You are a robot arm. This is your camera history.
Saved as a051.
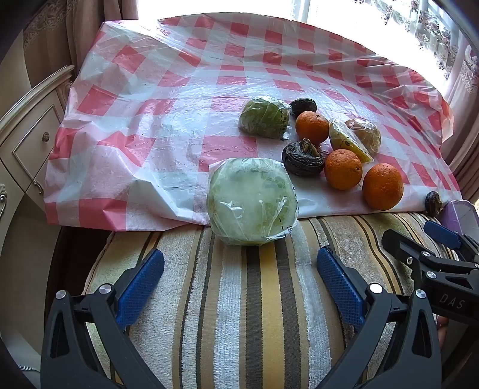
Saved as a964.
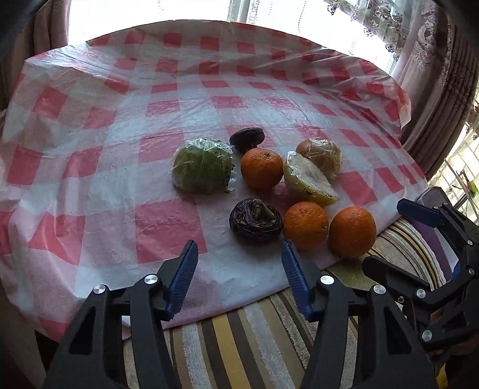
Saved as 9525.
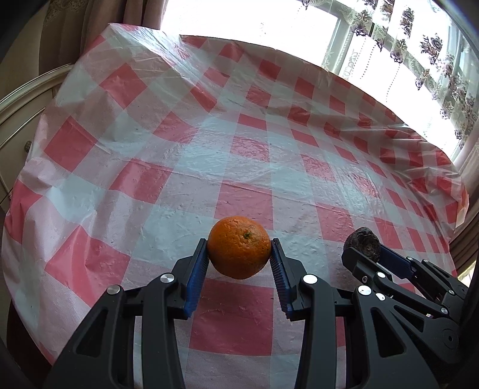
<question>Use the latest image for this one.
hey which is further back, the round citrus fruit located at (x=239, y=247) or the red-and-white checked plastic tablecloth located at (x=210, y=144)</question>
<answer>It would be the red-and-white checked plastic tablecloth.</answer>
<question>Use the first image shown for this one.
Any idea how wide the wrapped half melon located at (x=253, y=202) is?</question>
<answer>Approximately 0.059 meters.</answer>
